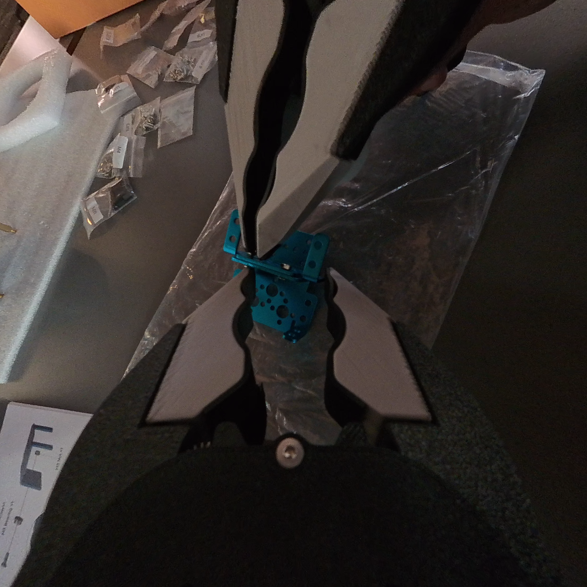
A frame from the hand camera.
How far from the camera would you say the spot at (139, 54) is? -> 27.6cm
For this image, determine the depth of the spot at (337, 245). -> 16.0cm
Estimate, in the real 3D scene, the distance from the spot at (387, 14) to the spot at (337, 245). -> 10.3cm
How far is the spot at (139, 54) from the spot at (14, 250)? -> 25.1cm
How far does the spot at (467, 172) lie from the point of view of this shot? -> 14.8cm
Range to the spot at (14, 250)? -> 24.8cm
how far away is the spot at (387, 14) from the camera in this shot -> 6.5cm
How far does the camera sit from the spot at (508, 9)? -> 9.8cm
